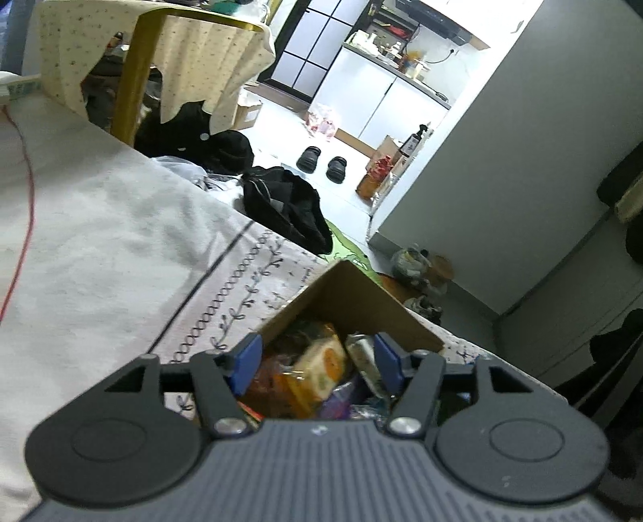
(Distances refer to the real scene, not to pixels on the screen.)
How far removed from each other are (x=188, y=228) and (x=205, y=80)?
70.7 centimetres

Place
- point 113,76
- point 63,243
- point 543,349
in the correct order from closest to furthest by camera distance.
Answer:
point 63,243, point 113,76, point 543,349

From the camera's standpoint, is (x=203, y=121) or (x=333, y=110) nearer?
(x=203, y=121)

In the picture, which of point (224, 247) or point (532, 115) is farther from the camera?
point (532, 115)

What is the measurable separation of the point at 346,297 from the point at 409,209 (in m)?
1.093

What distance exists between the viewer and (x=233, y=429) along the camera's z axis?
58mm

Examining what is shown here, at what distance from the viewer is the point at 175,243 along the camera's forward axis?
0.341 meters

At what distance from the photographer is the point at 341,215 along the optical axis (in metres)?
1.498

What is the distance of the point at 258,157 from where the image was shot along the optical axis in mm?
1516

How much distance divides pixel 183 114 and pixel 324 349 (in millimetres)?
1125

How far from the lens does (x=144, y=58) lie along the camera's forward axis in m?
0.493

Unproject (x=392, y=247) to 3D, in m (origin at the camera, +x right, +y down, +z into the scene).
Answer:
(0.360, -0.096, 1.419)

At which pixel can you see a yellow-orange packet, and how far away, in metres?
[326,363], 0.255 metres

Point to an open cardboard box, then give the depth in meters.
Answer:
[346,297], 0.323 meters

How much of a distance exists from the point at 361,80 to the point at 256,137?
101.3cm

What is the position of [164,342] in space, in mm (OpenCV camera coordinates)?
(-144, 70, 249)

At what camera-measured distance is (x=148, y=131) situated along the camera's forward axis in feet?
3.283

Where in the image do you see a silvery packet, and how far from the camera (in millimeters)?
(362, 353), 281 millimeters

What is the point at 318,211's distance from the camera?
3.648 ft

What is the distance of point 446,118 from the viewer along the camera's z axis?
1145 mm

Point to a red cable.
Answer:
(31, 200)
